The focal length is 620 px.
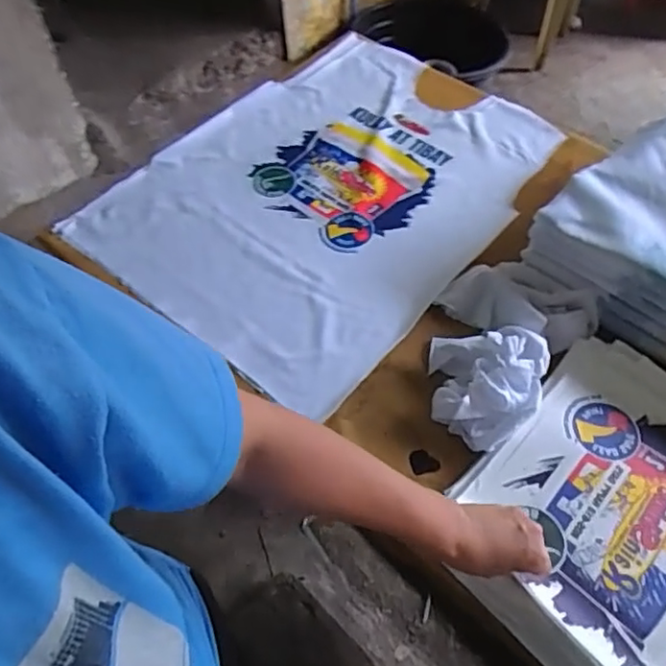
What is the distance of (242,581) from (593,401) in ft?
2.899

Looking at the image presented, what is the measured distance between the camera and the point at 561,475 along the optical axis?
68.3 centimetres

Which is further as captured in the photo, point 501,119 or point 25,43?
point 25,43

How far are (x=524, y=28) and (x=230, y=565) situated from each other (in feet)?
7.910

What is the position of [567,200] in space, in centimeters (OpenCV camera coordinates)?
(31.1, -17.6, 81.5)

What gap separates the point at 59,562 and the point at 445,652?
4.049ft

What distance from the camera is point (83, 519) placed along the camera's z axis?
0.730ft

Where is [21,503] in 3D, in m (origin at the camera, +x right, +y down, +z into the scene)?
(-0.103, 0.056, 0.204)

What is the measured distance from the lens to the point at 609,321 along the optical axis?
82.0 centimetres

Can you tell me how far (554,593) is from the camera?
609 mm

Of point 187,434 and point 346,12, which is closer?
point 187,434

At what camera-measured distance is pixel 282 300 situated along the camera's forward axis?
2.786 ft

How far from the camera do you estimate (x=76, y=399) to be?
8.23 inches

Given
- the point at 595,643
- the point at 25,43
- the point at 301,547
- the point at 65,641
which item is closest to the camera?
the point at 65,641

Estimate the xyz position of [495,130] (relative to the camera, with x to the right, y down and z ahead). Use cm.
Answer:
(27.7, -34.5, 104.9)

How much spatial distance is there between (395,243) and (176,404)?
0.669 meters

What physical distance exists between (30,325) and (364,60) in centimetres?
112.1

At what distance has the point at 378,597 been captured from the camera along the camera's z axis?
1.317 meters

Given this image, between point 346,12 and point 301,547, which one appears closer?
point 301,547

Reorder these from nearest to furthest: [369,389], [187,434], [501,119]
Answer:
[187,434] → [369,389] → [501,119]

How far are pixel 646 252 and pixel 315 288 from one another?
427mm

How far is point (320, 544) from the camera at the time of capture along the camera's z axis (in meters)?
1.379

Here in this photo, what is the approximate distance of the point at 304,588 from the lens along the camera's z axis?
1272 mm
